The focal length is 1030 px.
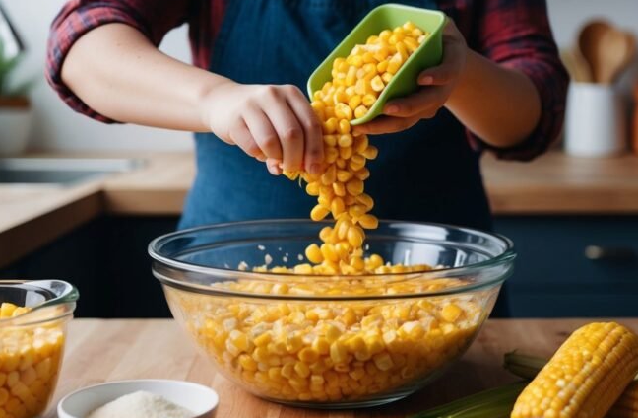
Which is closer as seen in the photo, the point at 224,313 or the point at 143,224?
the point at 224,313

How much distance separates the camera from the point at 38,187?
2.36 meters

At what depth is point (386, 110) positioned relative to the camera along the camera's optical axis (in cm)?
108

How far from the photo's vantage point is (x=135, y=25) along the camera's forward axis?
1.52m

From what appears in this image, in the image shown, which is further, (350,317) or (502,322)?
(502,322)

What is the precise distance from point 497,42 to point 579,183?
75cm

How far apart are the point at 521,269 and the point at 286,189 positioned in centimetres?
86

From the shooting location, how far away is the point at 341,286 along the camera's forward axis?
0.99 metres

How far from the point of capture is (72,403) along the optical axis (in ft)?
2.99

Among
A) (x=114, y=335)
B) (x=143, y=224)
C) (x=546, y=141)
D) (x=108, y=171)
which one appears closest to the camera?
(x=114, y=335)

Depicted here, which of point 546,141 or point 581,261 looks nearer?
point 546,141

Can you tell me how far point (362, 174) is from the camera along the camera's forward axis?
113 cm

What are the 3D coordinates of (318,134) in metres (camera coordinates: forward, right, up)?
(1.06, 0.00, 0.08)

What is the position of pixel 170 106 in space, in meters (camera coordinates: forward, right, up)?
(1.29, -0.18, 0.13)

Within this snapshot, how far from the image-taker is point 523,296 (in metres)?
2.39

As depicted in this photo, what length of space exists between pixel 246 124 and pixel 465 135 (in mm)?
766

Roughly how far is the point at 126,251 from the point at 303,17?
88 centimetres

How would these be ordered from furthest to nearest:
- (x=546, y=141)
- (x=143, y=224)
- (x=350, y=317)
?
(x=143, y=224)
(x=546, y=141)
(x=350, y=317)

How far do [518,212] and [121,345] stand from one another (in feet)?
4.22

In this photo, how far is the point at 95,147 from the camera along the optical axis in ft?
10.3

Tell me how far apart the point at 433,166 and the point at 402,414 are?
762 millimetres

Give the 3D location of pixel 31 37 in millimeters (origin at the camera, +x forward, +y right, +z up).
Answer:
(3088, -853, 508)

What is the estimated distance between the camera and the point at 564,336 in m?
1.30
